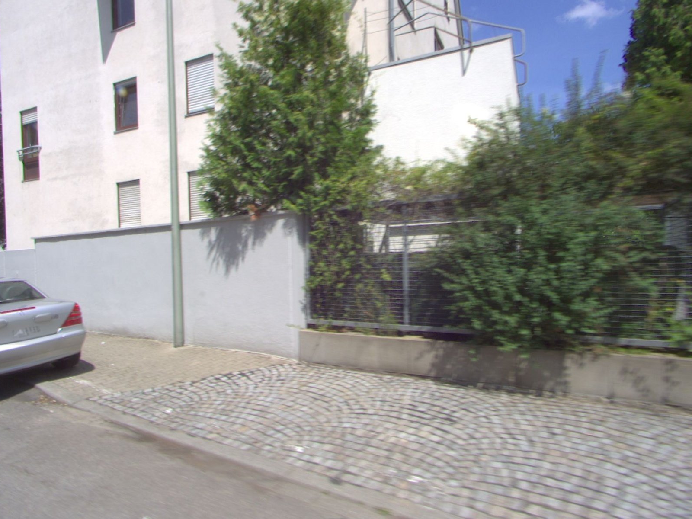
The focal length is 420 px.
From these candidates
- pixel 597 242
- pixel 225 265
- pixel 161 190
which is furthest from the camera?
pixel 161 190

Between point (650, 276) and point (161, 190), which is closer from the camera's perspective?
point (650, 276)

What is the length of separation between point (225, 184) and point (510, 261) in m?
4.06

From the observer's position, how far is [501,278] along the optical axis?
4.25 m

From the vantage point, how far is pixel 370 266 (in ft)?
18.5

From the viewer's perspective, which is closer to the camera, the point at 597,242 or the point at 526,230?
the point at 597,242

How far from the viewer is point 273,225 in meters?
6.06

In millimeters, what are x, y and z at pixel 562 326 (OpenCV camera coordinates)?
(2067, 614, 4117)

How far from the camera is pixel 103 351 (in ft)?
21.9

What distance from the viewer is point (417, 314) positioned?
17.6ft

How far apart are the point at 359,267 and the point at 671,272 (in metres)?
3.40

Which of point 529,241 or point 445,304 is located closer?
point 529,241

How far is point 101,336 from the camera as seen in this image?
26.1 feet

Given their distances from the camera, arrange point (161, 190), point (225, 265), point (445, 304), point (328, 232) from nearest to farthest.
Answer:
point (445, 304)
point (328, 232)
point (225, 265)
point (161, 190)

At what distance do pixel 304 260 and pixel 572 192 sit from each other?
11.1 feet

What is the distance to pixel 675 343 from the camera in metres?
3.94

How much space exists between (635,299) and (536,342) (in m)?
1.19

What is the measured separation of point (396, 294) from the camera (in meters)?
5.81

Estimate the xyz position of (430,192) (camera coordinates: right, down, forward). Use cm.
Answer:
(103, -78, 524)

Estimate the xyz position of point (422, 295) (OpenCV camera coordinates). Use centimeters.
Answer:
(93, 43, 520)

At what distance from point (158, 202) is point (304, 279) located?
277 inches

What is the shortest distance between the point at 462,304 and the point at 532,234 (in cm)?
99

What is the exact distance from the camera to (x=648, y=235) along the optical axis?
392 cm
